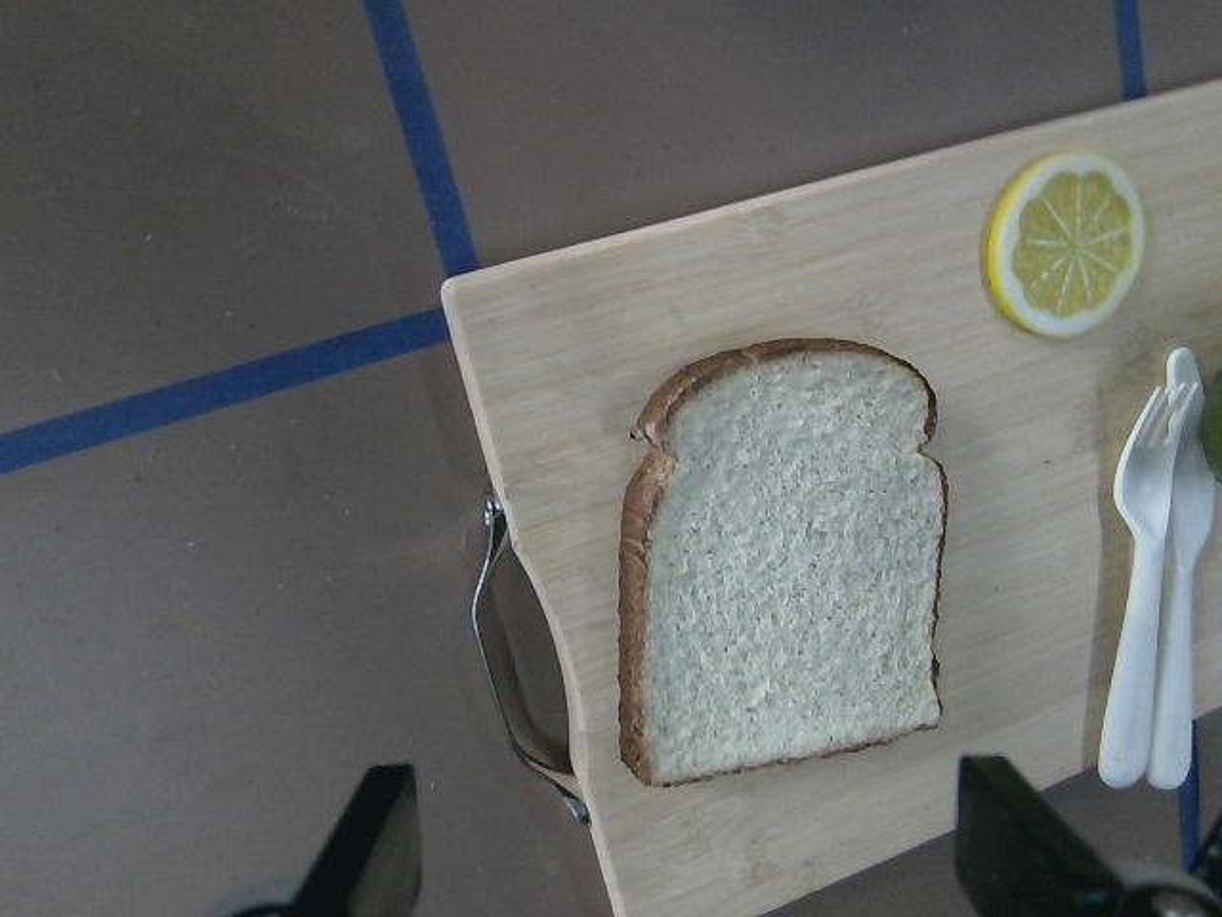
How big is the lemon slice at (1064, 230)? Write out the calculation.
Real size ~ 5.9 cm
Edge pixels: (1064, 153), (1064, 337)
Size in pixels = 337 - 153 = 184 px
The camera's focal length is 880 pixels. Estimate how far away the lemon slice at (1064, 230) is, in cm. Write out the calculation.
Depth = focal length * real size / size in pixels = 880 * 5.9 / 184 = 28.2 cm
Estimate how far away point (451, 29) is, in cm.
23.4
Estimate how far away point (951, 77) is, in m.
0.276
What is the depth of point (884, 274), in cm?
27.5
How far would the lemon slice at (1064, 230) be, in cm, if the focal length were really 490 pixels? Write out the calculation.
Depth = focal length * real size / size in pixels = 490 * 5.9 / 184 = 15.7 cm
